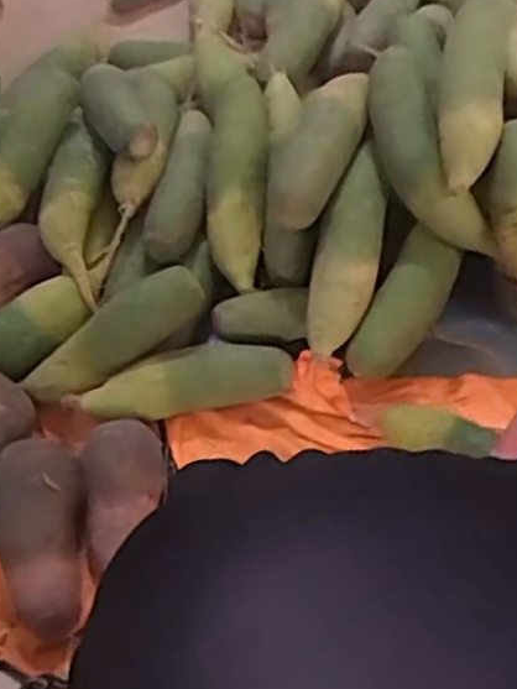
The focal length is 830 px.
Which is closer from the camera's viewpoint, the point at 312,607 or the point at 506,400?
the point at 312,607

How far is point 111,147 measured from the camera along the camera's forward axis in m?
0.881

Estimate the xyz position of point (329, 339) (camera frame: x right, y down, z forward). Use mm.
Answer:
(64, -2, 766)

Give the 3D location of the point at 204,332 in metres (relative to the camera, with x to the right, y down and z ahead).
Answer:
(-0.057, -0.011, 0.878)

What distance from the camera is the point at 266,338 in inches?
31.45

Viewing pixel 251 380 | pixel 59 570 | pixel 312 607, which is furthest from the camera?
pixel 251 380

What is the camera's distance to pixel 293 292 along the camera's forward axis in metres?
0.809

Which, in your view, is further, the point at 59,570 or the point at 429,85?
the point at 429,85

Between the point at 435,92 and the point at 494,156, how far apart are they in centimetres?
10.3

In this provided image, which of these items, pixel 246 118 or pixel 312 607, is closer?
pixel 312 607

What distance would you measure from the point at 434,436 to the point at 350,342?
141mm

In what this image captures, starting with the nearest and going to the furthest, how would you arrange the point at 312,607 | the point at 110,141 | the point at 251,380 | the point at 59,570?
the point at 312,607 < the point at 59,570 < the point at 251,380 < the point at 110,141

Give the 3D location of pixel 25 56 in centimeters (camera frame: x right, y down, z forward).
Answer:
(-34.0, -41.2, 125.5)

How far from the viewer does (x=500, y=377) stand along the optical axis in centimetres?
80.7

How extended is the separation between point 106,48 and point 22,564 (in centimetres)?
73.2

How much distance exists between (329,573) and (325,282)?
1.769ft

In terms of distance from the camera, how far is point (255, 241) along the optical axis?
838mm

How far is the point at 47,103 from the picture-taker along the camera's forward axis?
855 mm

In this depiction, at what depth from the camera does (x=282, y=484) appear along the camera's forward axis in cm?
26.8

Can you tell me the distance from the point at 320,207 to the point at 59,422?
0.321m

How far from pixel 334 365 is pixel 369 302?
0.215 feet

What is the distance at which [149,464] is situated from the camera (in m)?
0.715

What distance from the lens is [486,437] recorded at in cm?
64.2
